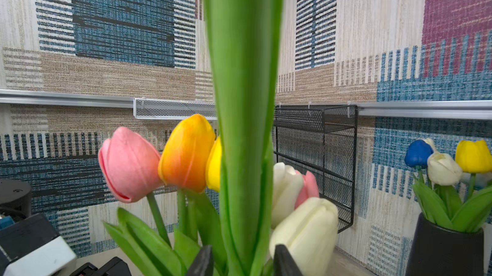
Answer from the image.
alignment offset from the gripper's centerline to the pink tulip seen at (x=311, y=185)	right by 6 cm; down by 2 cm
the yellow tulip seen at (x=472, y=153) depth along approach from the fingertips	18 cm
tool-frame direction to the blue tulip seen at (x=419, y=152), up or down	down
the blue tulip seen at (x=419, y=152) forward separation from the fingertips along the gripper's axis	21 cm
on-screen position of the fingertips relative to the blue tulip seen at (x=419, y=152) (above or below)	below
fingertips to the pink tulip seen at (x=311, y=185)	10 cm
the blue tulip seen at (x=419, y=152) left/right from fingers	right by 27 cm
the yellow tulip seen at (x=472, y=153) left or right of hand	right
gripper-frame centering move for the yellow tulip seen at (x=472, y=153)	right by 31 cm; down by 5 cm
